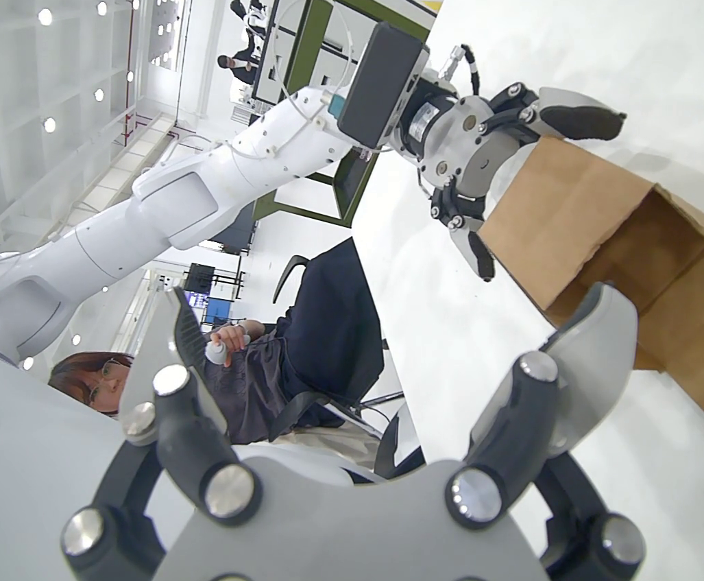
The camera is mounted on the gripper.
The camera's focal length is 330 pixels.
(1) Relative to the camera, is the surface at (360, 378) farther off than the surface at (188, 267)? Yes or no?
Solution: No.
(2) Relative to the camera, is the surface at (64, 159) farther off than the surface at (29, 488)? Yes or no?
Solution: Yes.
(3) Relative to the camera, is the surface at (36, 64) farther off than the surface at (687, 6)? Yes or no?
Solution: Yes.
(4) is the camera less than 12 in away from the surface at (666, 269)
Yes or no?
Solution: Yes.
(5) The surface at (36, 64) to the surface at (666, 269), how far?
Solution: Just about 252.3 in.
